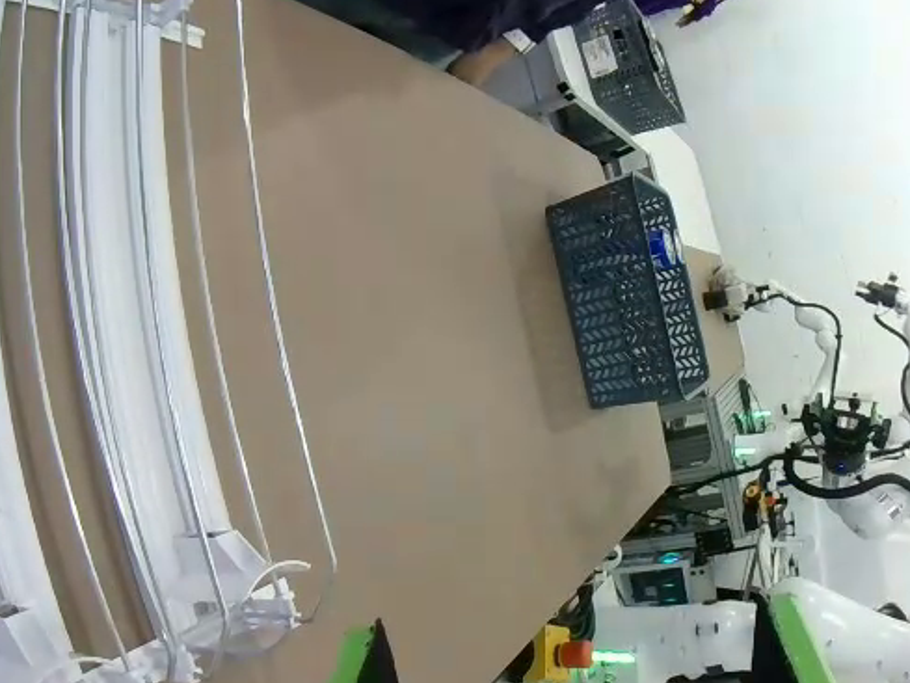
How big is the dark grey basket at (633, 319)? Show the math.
True span ≈ 27.0 cm
Edges: (603, 186), (652, 400)
Apparent span = √((652 - 603)² + (400 - 186)²) = 220 px
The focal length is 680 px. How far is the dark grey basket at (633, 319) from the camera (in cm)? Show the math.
Distance = focal length · true span / apparent span = 680 · 27.0 / 220 = 83.5 cm
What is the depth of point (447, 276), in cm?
60.4
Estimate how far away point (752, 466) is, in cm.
243.8
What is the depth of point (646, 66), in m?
1.182
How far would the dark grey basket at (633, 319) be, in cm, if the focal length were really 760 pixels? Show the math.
Distance = focal length · true span / apparent span = 760 · 27.0 / 220 = 93.3 cm
